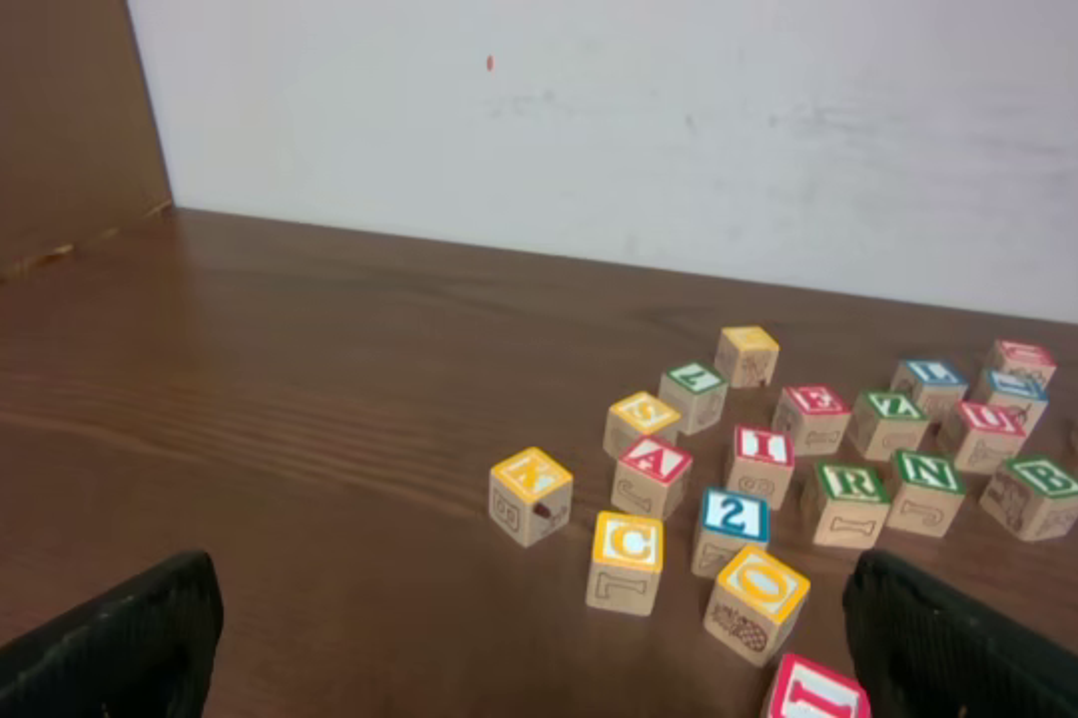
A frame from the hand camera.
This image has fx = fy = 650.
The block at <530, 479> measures 4.2cm across.
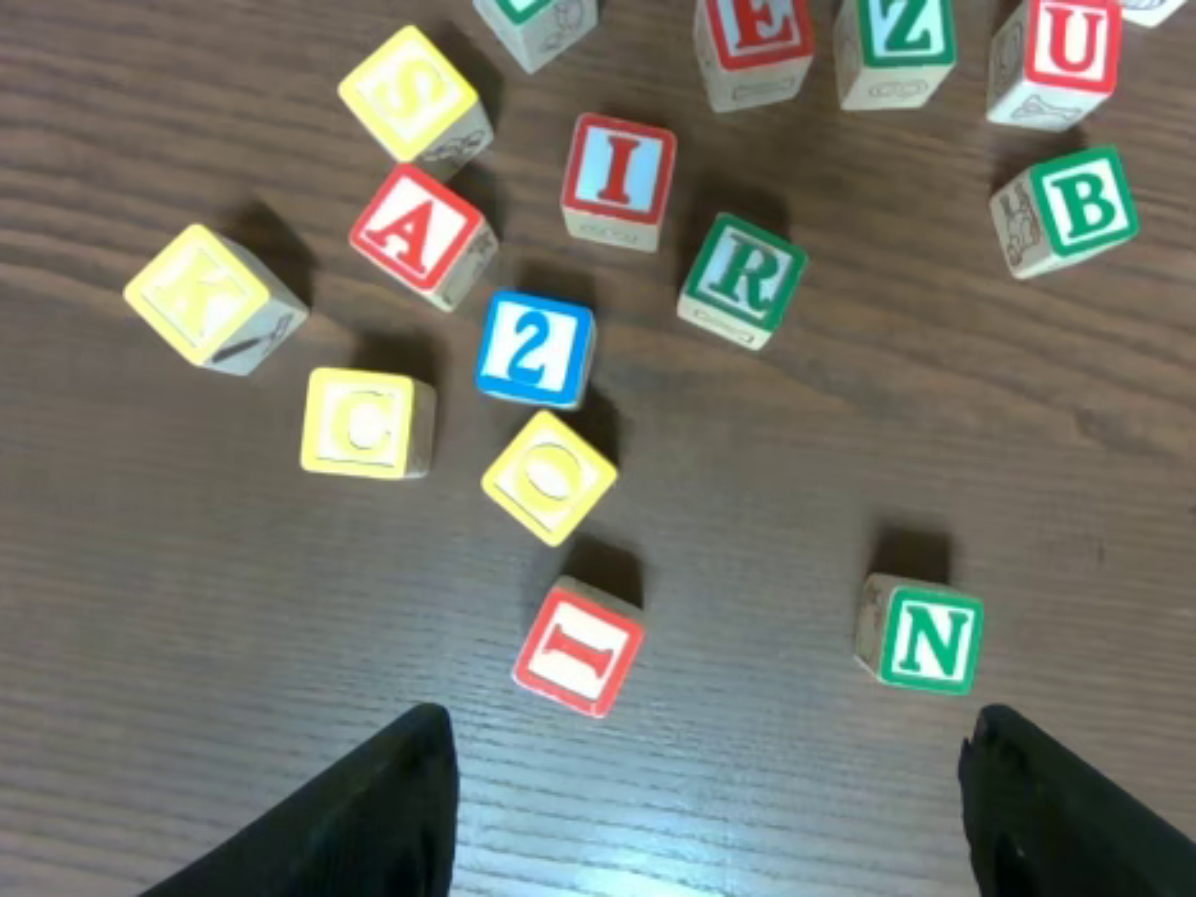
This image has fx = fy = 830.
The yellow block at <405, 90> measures 3.0cm across.
